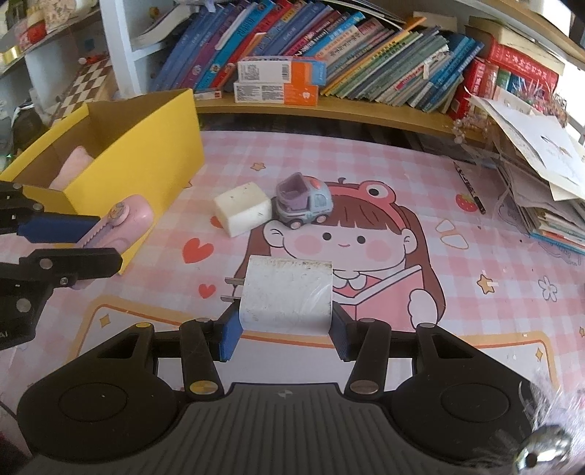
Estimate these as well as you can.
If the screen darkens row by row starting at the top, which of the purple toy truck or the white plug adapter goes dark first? the purple toy truck
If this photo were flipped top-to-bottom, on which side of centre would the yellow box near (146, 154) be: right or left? left
